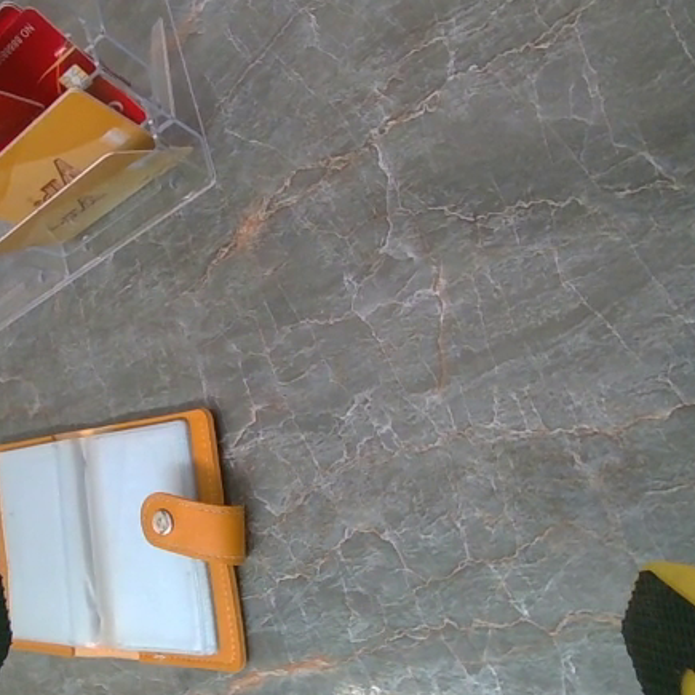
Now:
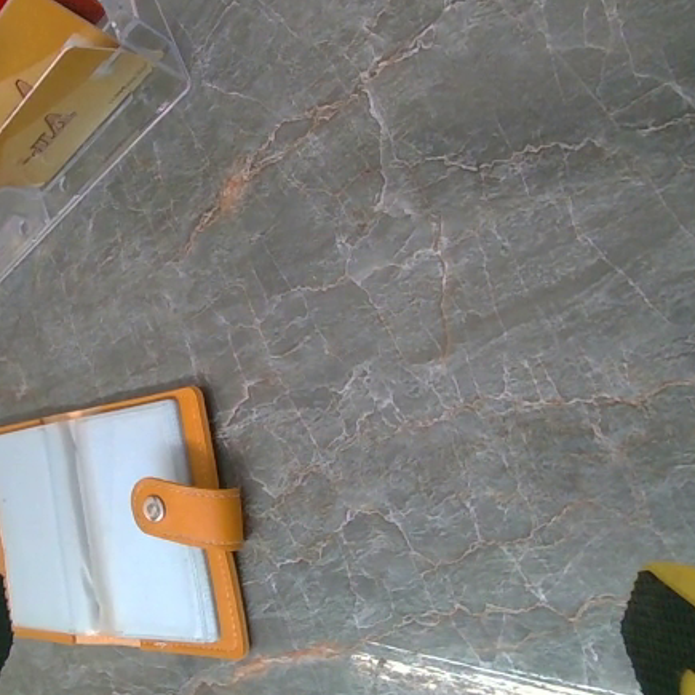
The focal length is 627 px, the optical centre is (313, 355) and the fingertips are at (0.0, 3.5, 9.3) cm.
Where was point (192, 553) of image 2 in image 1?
[196, 567]
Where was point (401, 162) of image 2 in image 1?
[406, 210]
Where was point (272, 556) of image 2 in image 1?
[272, 572]
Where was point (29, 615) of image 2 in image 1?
[29, 627]
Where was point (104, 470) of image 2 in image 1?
[114, 485]
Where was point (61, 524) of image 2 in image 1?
[67, 537]
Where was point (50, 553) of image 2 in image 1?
[54, 565]
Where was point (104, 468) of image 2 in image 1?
[114, 484]
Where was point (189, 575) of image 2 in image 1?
[191, 588]
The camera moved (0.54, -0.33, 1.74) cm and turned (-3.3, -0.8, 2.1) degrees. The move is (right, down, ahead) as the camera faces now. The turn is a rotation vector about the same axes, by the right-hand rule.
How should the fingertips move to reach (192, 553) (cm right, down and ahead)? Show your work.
In image 1: (196, 567)
Lens distortion: small
Without the rotation = (196, 567) rotated by (3.3, 0.8, -2.1) degrees = (214, 531)
Disparity in x = 214 - 192 = 22 px
Pixels from centre = 214 - 313 = -99 px
Depth = (focal length * move right - pixels from centre * move ahead) / disparity = (627 * 0.54 - (-99) * 1.74) / 22 = (338.58 - (-172.26)) / 22 = 510.84 / 22 = 23.2 cm
Right of the camera = (x - centre x) * depth / focal length = (192 - 313) * 23.2 / 627 = -4.5 cm
Down from the camera = (y - centre y) * depth / focal length = (553 - 355) * 23.2 / 627 = 7.3 cm
Offset = (right, down, depth) - fingertips = (-4.5, 7.3, 23.2) - (0.0, 3.5, 9.3) = (-4.5, 3.8, 13.9) cm
Between the fingers? no
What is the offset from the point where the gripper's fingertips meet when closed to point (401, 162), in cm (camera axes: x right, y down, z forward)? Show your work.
In image 1: (406, 210)
Lens distortion: small
Without the rotation = (406, 210) rotated by (3.3, 0.8, -2.1) degrees = (410, 167)
Disparity in x = 410 - 401 = 9 px, too small to triangulate
Estimated depth ~ 19.4 cm
Right of the camera = (x - centre x) * depth / focal length = (401 - 313) * 19.4 / 627 = 2.7 cm
Down from the camera = (y - centre y) * depth / focal length = (162 - 355) * 19.4 / 627 = -6.0 cm
Offset = (right, down, depth) - fingertips = (2.7, -6.0, 19.4) - (0.0, 3.5, 9.3) = (2.7, -9.5, 10.1) cm
Between the fingers? no
